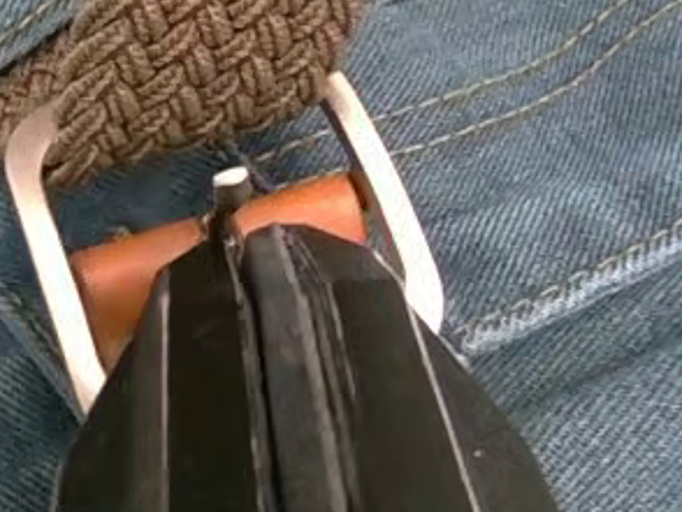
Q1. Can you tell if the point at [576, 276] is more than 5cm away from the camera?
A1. yep

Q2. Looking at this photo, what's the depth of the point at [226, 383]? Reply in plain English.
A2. Roughly 6.6cm.

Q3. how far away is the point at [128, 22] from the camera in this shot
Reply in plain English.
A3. Roughly 8.7cm from the viewpoint.

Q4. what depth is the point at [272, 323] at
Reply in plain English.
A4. Its depth is about 7.1cm.

